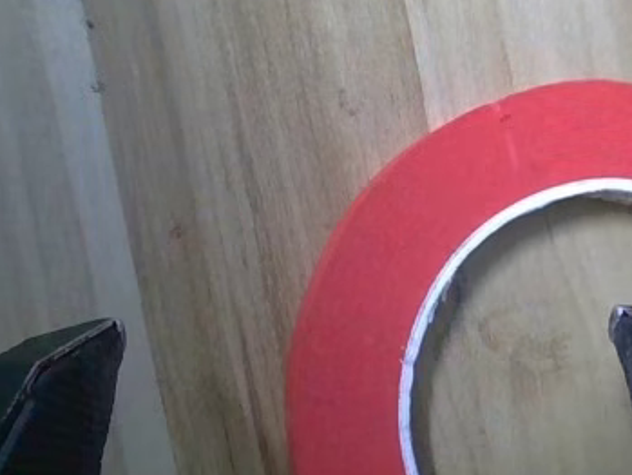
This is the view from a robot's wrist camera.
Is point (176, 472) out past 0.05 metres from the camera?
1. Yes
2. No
1

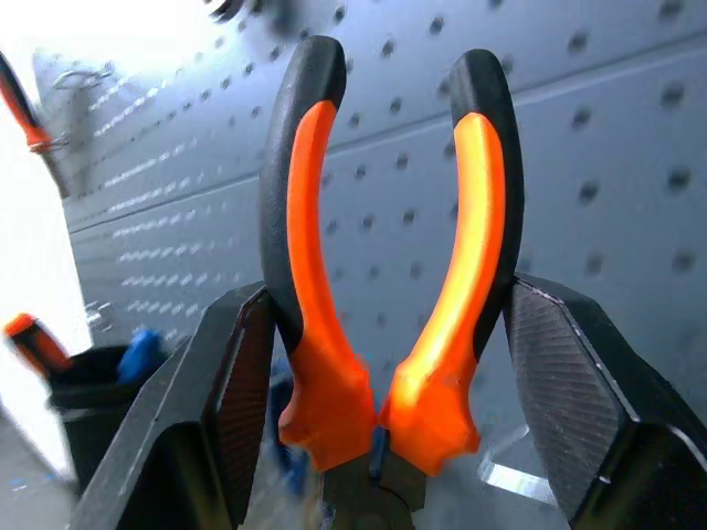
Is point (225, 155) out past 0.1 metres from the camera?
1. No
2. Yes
2

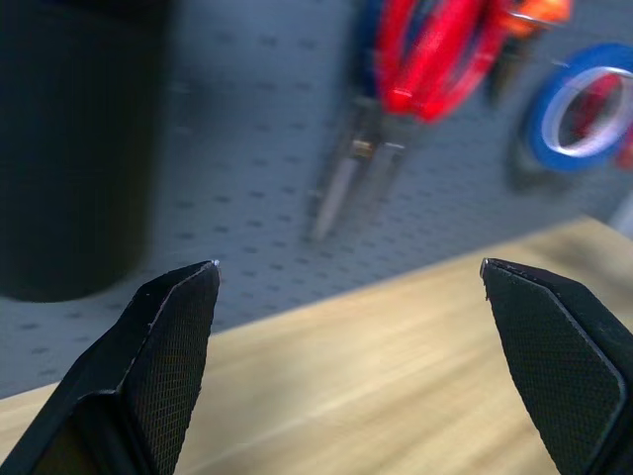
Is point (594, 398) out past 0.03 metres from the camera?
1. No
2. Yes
2

